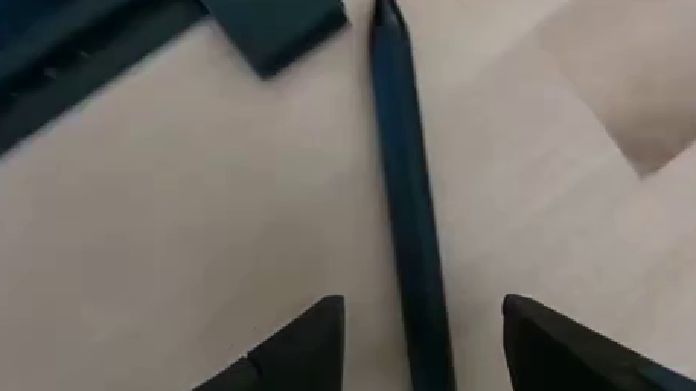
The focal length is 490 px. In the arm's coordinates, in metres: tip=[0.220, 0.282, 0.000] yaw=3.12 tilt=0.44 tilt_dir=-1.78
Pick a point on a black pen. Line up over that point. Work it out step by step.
Black pen: at (411, 259)
Where the gripper would land: (422, 312)
Gap right in the image ≈ -0.002 m
Gap up in the image ≈ 0.012 m
Image right, in the arm's axes = (cos(yaw), sin(yaw)) = (cos(3.12), sin(3.12)) = (-1.000, 0.022)
Image up, in the arm's axes = (-sin(yaw), cos(yaw)) = (-0.022, -1.000)
Move = gap right × image right + gap up × image up = -0.002 × (-1.000, 0.022) + 0.012 × (-0.022, -1.000) = (0.002, -0.012) m
Goal = tip + move = (0.220, 0.282) + (0.002, -0.012) = (0.222, 0.270) m
Distance to move = √(0.002² + (-0.012)²) = 0.012 m
Lined up before moving (within 0.02 m)? 0.012 < 0.02, so yes
